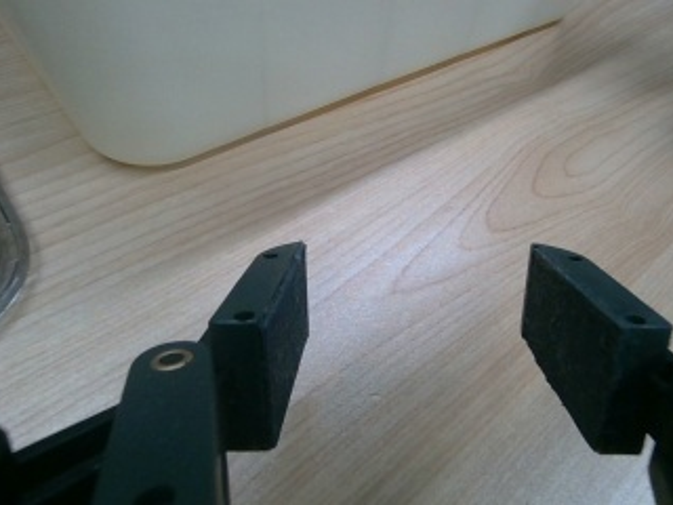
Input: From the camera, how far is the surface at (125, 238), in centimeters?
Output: approximately 14.6 centimeters
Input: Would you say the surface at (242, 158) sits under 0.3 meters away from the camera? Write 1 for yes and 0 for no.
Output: 1
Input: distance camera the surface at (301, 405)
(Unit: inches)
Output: approximately 4.6 inches
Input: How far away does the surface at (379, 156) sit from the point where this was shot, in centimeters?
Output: approximately 17.9 centimeters
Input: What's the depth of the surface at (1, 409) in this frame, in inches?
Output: approximately 4.5 inches
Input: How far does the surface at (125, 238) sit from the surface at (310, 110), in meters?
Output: approximately 0.085 meters
